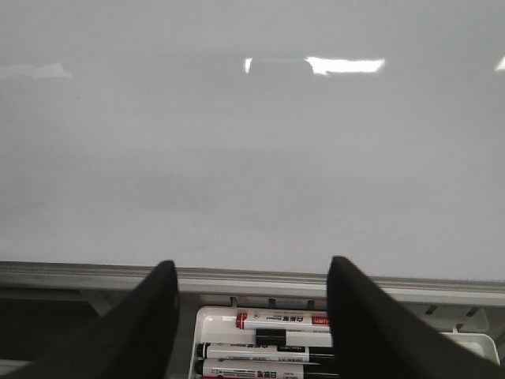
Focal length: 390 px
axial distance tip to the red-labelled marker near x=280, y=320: 0.230m
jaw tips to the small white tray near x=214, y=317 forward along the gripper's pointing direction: 0.240m
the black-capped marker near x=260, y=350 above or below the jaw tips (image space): Below
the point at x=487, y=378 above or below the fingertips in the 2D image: Below
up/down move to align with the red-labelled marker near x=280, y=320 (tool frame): Down by 0.209m
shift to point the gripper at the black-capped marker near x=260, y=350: Right by 0.008m and down by 0.226m
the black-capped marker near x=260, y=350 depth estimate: 0.391m
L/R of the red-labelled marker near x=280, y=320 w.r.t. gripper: Right
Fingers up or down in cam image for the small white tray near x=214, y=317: Down
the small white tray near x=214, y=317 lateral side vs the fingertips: Left
